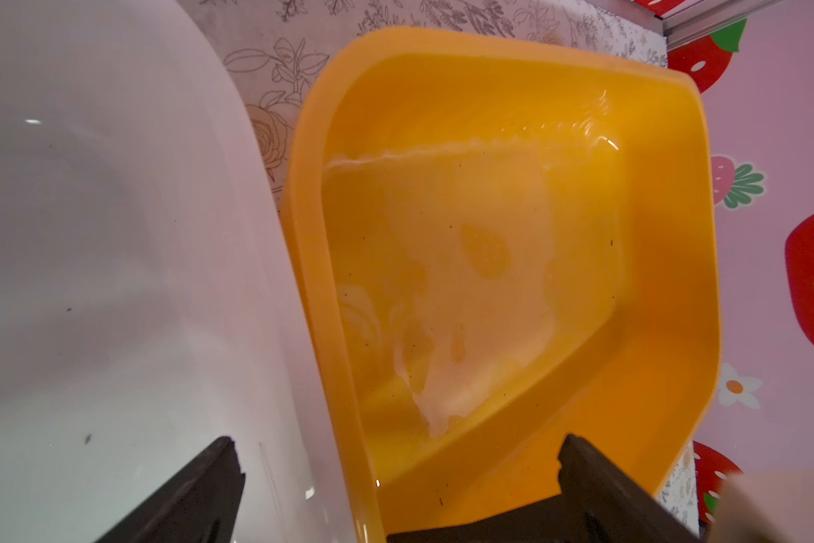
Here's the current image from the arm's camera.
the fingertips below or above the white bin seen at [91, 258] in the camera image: below
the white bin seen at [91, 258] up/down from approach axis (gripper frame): up by 3.7 cm
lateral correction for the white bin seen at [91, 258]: left
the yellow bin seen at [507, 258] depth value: 22.7 cm
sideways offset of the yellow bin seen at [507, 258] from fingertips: right by 6.9 cm
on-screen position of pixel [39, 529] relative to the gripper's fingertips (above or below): below
